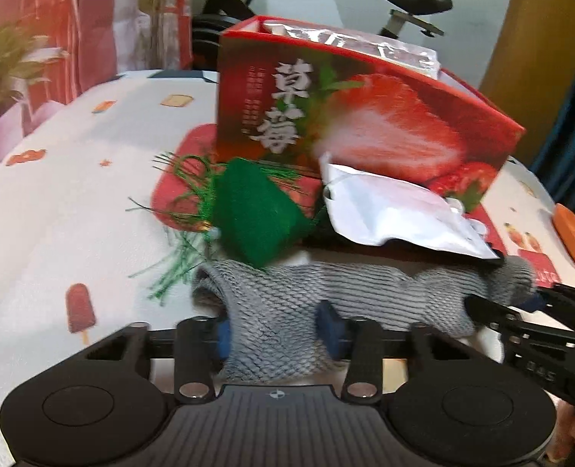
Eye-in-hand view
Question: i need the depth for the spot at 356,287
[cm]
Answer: about 16.6 cm

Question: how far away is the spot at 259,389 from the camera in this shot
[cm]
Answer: about 6.0 cm

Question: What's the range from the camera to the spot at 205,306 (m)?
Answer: about 0.167 m

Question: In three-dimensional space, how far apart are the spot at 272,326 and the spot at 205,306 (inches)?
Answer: about 2.1 in

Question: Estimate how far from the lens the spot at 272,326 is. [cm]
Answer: about 13.8 cm

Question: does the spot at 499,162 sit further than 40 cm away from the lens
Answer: no

